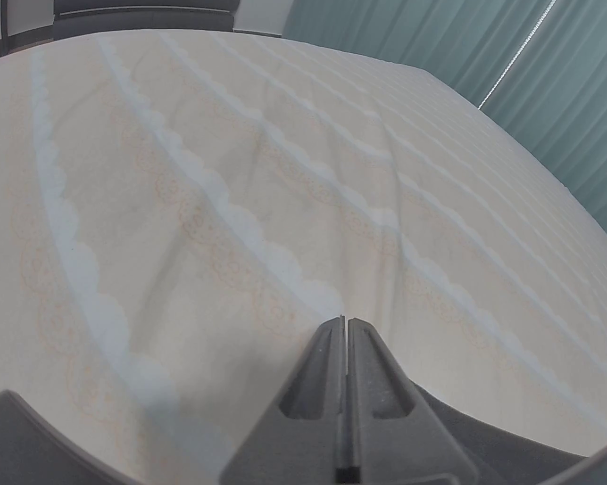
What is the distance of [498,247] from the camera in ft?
0.646

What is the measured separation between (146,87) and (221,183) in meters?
0.131

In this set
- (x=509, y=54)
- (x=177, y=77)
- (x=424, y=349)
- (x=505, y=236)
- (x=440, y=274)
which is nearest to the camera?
(x=424, y=349)

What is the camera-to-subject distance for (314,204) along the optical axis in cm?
15.4

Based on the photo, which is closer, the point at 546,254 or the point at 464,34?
the point at 546,254

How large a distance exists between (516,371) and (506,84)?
150.5 cm

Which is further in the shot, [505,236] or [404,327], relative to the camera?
[505,236]

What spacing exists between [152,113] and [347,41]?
1.803 metres

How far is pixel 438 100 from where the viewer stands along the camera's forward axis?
533mm

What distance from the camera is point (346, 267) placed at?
13.5 centimetres

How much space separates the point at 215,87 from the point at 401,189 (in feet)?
0.649

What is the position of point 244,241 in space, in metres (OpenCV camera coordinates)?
(-0.030, 0.000, 0.126)

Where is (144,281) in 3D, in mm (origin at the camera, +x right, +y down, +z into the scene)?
(-68, 18, 99)

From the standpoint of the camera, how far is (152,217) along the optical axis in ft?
0.378

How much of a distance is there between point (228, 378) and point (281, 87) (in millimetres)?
267

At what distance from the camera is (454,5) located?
78.3 centimetres

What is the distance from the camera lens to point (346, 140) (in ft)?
0.701

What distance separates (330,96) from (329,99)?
0.011m

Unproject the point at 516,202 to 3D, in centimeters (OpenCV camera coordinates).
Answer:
(32.6, -5.0, 28.5)

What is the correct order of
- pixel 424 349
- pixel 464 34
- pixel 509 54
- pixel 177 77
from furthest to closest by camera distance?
pixel 464 34, pixel 509 54, pixel 177 77, pixel 424 349

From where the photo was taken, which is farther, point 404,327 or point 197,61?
point 197,61

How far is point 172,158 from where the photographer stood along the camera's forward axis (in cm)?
13.9

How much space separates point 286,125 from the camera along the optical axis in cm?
19.8
